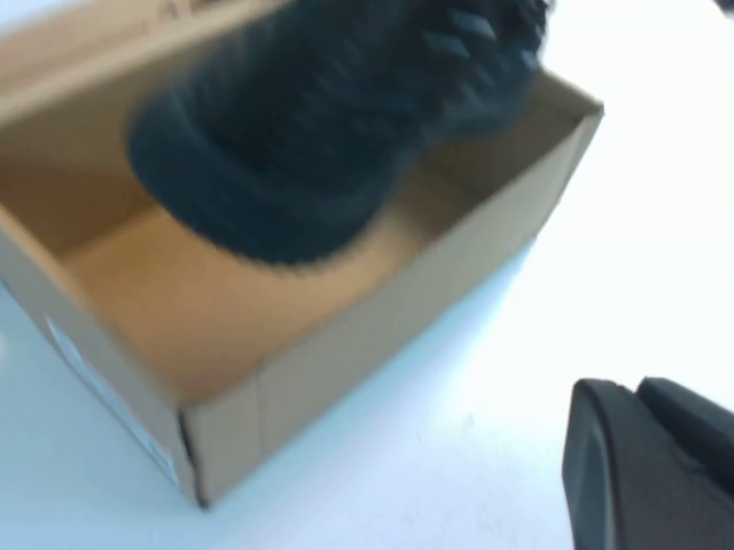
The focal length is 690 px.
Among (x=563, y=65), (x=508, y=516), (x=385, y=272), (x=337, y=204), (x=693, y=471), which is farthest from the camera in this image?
(x=563, y=65)

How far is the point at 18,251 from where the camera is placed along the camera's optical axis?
12.98 inches

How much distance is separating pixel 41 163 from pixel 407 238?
24.8cm

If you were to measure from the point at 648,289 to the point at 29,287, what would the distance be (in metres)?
0.41

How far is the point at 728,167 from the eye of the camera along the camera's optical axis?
60.7 cm

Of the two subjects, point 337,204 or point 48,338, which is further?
point 48,338

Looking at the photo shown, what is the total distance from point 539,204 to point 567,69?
0.27 metres

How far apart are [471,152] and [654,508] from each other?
1.571 ft

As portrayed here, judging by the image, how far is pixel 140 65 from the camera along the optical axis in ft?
1.39

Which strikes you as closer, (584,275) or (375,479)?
(375,479)

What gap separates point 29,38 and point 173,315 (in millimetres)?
274

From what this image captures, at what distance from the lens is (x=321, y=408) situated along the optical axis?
0.41 m

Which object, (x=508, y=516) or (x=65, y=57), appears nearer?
(x=508, y=516)

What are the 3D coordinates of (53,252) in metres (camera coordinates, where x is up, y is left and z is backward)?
(0.025, 0.206, -0.467)

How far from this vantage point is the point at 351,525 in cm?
39.0

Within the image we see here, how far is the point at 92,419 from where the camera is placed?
410 mm

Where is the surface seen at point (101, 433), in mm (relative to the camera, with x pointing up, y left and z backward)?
(-83, 151, -406)

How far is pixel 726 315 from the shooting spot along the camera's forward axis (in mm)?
508

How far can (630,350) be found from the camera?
0.48 metres

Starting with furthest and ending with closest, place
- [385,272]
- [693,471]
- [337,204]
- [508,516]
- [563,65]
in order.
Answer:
[563,65], [385,272], [508,516], [337,204], [693,471]

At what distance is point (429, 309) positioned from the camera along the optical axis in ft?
1.43

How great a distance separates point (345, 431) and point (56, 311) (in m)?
0.18

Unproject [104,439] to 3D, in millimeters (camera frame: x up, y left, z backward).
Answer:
(-86, 149, -404)
